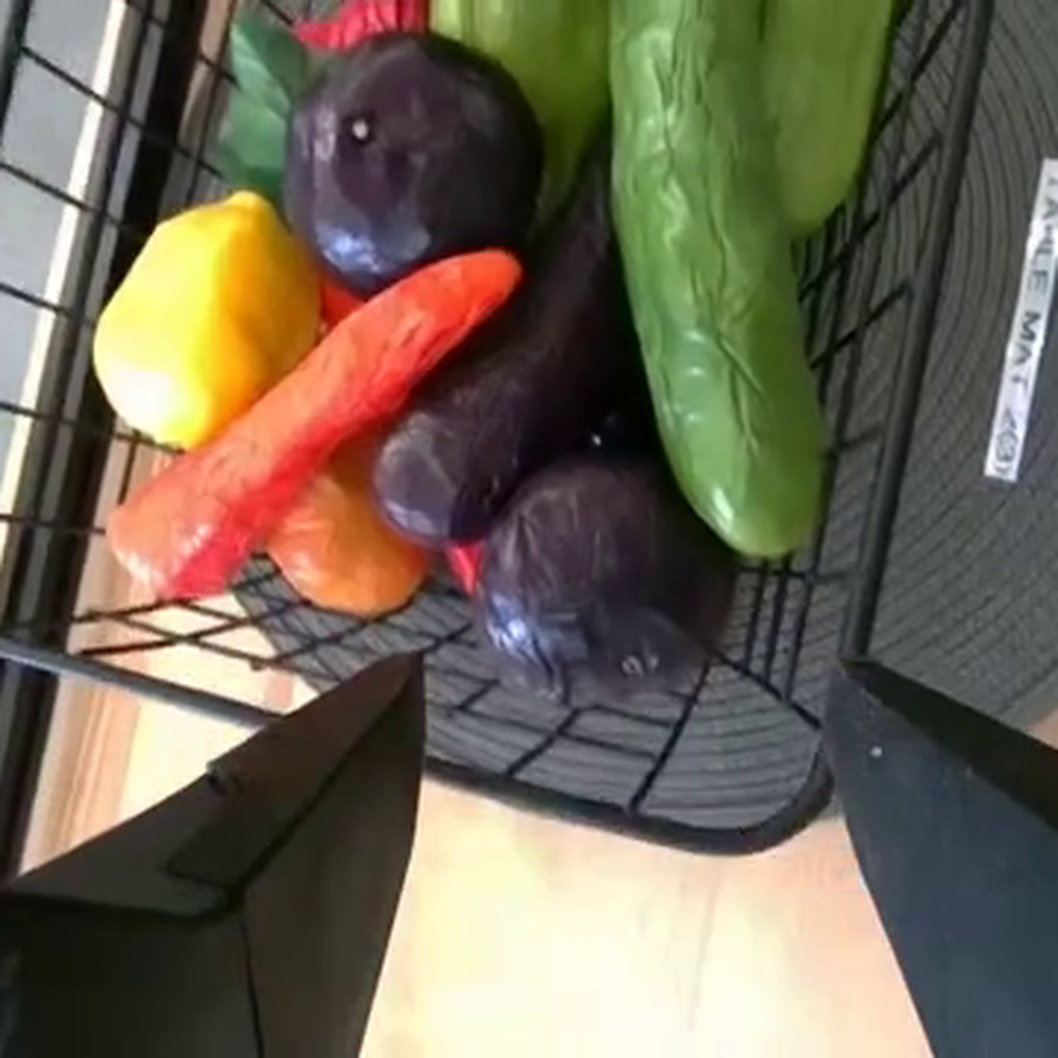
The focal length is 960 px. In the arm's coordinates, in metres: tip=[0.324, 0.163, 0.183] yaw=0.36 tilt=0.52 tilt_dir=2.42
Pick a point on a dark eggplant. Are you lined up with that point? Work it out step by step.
Dark eggplant: at (412, 136)
Where the gripper would land: (755, 662)
Gap right in the picture ≈ -0.066 m
Gap up in the picture ≈ 0.120 m
Picture right, in the arm's axes = (cos(yaw), sin(yaw)) = (cos(0.36), sin(0.36)) = (0.936, 0.352)
Picture up, in the arm's axes = (-sin(yaw), cos(yaw)) = (-0.352, 0.936)
Move = gap right × picture right + gap up × picture up = -0.066 × (0.936, 0.352) + 0.120 × (-0.352, 0.936) = (-0.104, 0.089) m
Target = tip + move = (0.324, 0.163) + (-0.104, 0.089) = (0.220, 0.252) m
Length of the move = √((-0.104)² + 0.089²) = 0.137 m
Lined up (within 0.02 m)? 0.137 ≥ 0.02, so no
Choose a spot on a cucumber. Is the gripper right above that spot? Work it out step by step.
Cucumber: at (692, 148)
Where the gripper would land: (755, 662)
Gap right in the picture ≈ -0.003 m
Gap up in the picture ≈ 0.110 m
Picture right, in the arm's axes = (cos(yaw), sin(yaw)) = (cos(0.36), sin(0.36)) = (0.936, 0.352)
Picture up, in the arm's axes = (-sin(yaw), cos(yaw)) = (-0.352, 0.936)
Move = gap right × picture right + gap up × picture up = -0.003 × (0.936, 0.352) + 0.110 × (-0.352, 0.936) = (-0.042, 0.102) m
Target = tip + move = (0.324, 0.163) + (-0.042, 0.102) = (0.282, 0.265) m
Length of the move = √((-0.042)² + 0.102²) = 0.110 m
Lined up (within 0.02 m)? 0.110 ≥ 0.02, so no
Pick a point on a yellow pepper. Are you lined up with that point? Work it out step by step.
Yellow pepper: at (210, 318)
Where the gripper would land: (755, 662)
Gap right in the picture ≈ -0.132 m
Gap up in the picture ≈ 0.090 m
Picture right, in the arm's axes = (cos(yaw), sin(yaw)) = (cos(0.36), sin(0.36)) = (0.936, 0.352)
Picture up, in the arm's axes = (-sin(yaw), cos(yaw)) = (-0.352, 0.936)
Move = gap right × picture right + gap up × picture up = -0.132 × (0.936, 0.352) + 0.090 × (-0.352, 0.936) = (-0.155, 0.038) m
Target = tip + move = (0.324, 0.163) + (-0.155, 0.038) = (0.169, 0.201) m
Length of the move = √((-0.155)² + 0.038²) = 0.160 m
Lined up (within 0.02 m)? 0.160 ≥ 0.02, so no
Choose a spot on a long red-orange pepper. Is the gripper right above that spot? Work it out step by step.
Long red-orange pepper: at (210, 504)
Where the gripper would land: (755, 662)
Gap right in the picture ≈ -0.133 m
Gap up in the picture ≈ 0.043 m
Picture right, in the arm's axes = (cos(yaw), sin(yaw)) = (cos(0.36), sin(0.36)) = (0.936, 0.352)
Picture up, in the arm's axes = (-sin(yaw), cos(yaw)) = (-0.352, 0.936)
Move = gap right × picture right + gap up × picture up = -0.133 × (0.936, 0.352) + 0.043 × (-0.352, 0.936) = (-0.140, -0.007) m
Target = tip + move = (0.324, 0.163) + (-0.140, -0.007) = (0.184, 0.156) m
Length of the move = √((-0.140)² + (-0.007)²) = 0.140 m
Lined up (within 0.02 m)? 0.140 ≥ 0.02, so no
